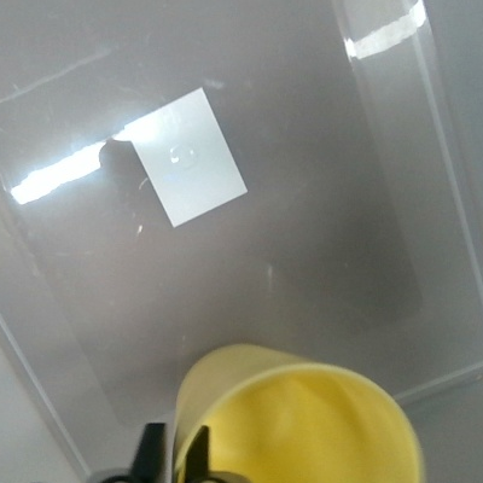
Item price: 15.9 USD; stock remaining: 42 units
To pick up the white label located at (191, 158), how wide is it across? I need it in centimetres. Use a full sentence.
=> The physical width of the white label located at (191, 158) comes out to 3.5 cm.
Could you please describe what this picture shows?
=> A yellow cup is held near the dark tips of a gripper above a shiny grey surface with a small white rectangle on it.
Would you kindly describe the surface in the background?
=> It is a smooth, shiny grey surface with raised edges that reflects bright light.
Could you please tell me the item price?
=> The item price is 15.9 USD.
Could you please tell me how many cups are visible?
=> There is one cup visible.
